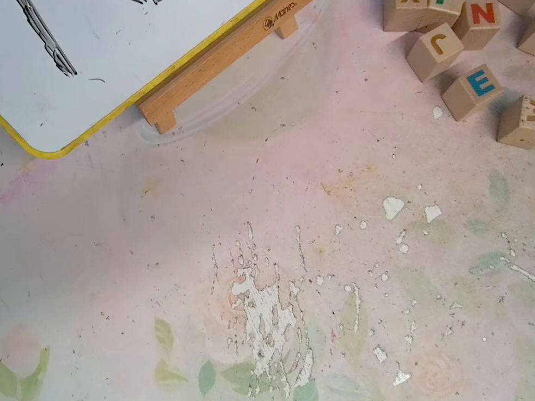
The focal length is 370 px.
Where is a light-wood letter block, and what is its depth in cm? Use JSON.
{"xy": [435, 50], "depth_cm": 33.3}
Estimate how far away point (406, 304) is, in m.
0.325
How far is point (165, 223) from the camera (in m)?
0.355
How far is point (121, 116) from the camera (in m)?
0.378
